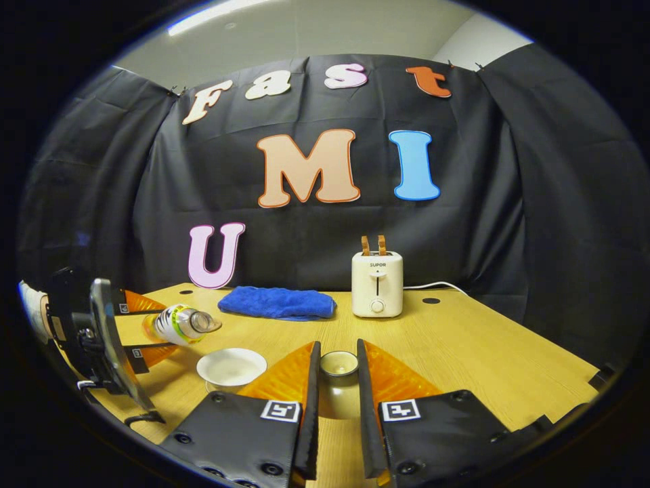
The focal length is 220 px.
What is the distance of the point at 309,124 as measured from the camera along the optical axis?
0.811 meters

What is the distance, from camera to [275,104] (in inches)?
33.17

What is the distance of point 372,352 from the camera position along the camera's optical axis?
119 mm

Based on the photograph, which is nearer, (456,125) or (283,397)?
(283,397)

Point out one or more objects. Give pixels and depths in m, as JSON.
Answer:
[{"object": "white toaster", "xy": [377, 284], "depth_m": 0.491}, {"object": "open white teacup", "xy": [231, 367], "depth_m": 0.209}, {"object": "teacup lid", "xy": [338, 367], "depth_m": 0.115}, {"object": "wooden table", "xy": [489, 367], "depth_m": 0.205}, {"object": "bottle", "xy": [181, 324], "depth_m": 0.199}, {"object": "folded blue cloth", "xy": [277, 303], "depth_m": 0.584}]

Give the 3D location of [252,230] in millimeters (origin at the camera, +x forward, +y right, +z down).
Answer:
(877, -308, -67)

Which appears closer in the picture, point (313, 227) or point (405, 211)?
point (405, 211)

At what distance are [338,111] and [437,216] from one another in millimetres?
657

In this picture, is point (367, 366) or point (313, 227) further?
point (313, 227)

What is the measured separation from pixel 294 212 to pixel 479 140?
0.814 meters

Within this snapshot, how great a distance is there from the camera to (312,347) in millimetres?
132

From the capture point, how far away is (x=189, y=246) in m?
0.954

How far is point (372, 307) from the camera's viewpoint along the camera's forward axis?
0.487 meters

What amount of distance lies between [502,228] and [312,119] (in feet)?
3.011

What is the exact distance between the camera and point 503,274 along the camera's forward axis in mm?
593

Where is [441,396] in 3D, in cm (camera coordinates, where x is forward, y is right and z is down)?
(5.6, 4.5, 6.9)

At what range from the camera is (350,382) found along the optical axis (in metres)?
0.101

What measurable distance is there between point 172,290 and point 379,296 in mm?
893
